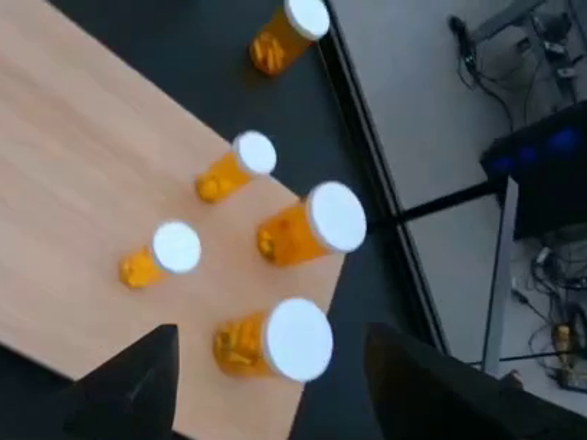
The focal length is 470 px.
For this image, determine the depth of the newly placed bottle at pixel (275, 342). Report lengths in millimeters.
About 244 mm from the camera.

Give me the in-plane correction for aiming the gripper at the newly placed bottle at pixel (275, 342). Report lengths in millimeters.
Go 15 mm to the right and 70 mm down.

